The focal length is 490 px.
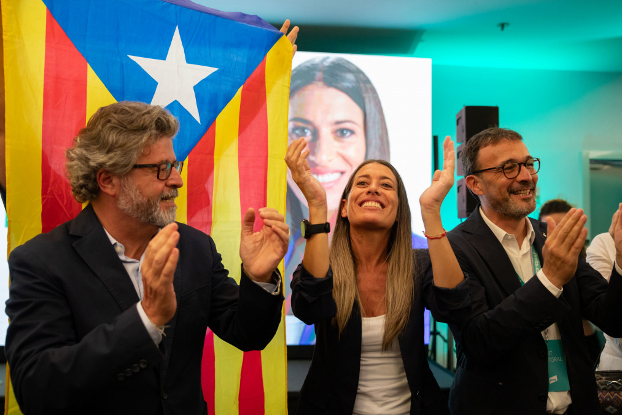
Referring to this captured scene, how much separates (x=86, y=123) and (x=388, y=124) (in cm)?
392

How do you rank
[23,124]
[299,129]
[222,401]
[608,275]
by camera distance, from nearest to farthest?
1. [23,124]
2. [222,401]
3. [608,275]
4. [299,129]

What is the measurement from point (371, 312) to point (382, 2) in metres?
4.22

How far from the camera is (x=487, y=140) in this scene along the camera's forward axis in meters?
2.18

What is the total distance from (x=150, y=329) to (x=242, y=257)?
0.42 meters

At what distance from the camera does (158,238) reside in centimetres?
125

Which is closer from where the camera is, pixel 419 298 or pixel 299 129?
pixel 419 298

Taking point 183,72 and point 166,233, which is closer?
point 166,233

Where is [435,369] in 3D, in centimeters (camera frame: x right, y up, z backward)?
(125, -163, -491)

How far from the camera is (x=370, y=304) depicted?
6.14 ft

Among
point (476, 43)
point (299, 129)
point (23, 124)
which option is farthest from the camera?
point (476, 43)

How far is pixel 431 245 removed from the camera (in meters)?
1.80

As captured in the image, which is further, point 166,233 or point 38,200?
point 38,200

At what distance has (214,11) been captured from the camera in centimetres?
208

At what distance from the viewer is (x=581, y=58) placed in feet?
22.1

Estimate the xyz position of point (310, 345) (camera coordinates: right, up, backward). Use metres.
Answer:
(-0.01, -1.44, -5.13)

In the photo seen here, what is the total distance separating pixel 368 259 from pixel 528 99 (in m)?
6.26

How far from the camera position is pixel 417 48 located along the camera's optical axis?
6395 millimetres

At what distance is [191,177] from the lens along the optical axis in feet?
6.63

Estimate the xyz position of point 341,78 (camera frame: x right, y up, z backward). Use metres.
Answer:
(0.33, 1.40, -5.32)

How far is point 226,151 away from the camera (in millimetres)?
2088

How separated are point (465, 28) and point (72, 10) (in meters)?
5.05

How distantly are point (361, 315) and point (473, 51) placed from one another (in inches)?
224
